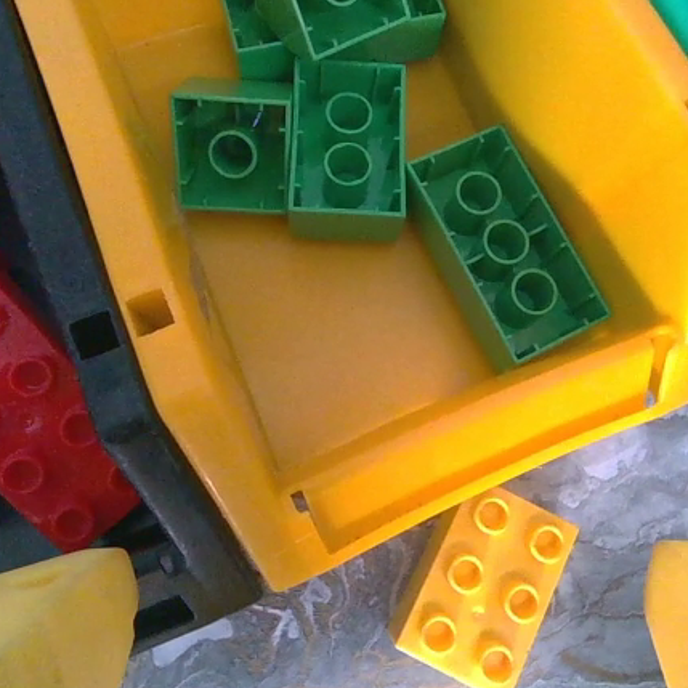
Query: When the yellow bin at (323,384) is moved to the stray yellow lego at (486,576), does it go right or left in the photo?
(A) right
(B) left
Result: A
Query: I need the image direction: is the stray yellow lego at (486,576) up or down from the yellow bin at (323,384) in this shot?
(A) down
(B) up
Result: A
